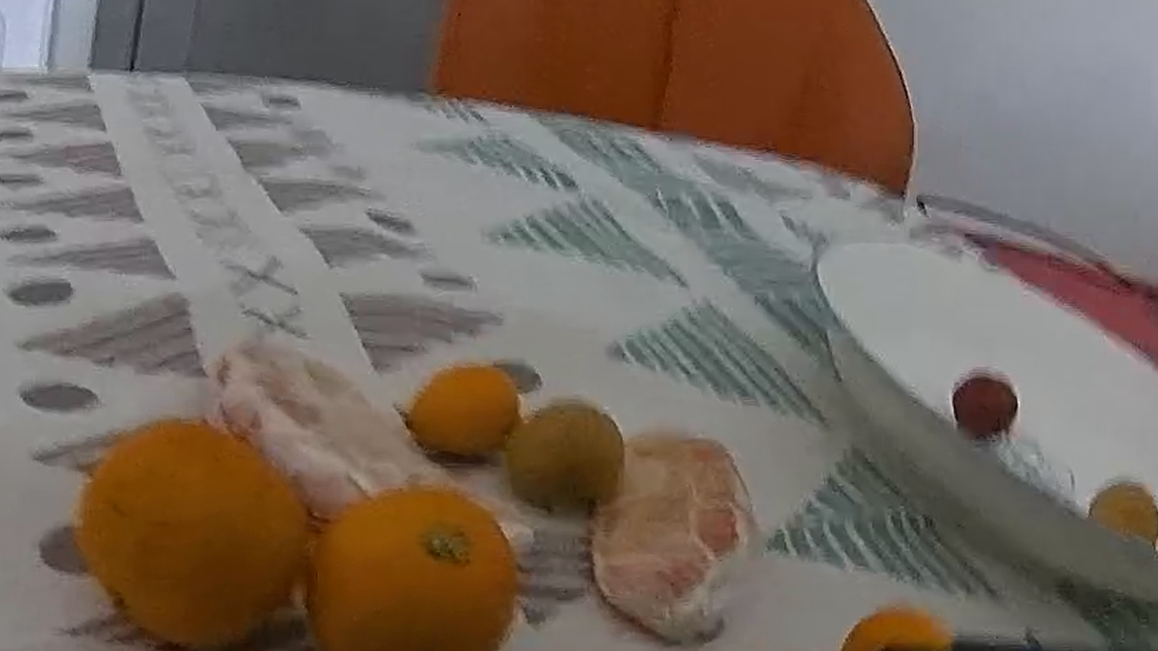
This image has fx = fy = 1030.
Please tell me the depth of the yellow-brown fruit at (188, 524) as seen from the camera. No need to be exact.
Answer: I'd estimate 7in.
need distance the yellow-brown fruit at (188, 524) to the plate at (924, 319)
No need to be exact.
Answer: It comes to 12in.
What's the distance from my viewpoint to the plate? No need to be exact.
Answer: It's 15in away.
